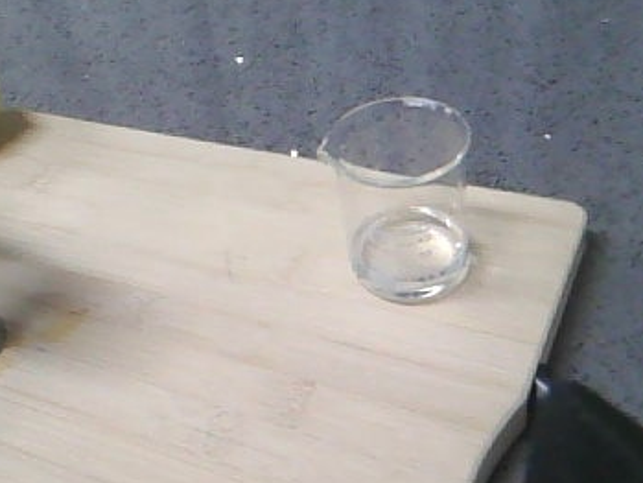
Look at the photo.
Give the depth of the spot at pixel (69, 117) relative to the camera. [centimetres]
45.9 centimeters.
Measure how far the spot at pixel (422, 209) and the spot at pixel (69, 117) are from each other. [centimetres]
23.1 centimeters.
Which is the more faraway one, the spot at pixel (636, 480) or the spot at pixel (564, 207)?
The spot at pixel (564, 207).
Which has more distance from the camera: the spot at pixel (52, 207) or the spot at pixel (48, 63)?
The spot at pixel (48, 63).
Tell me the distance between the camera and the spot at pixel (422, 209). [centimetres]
30.6 centimeters.
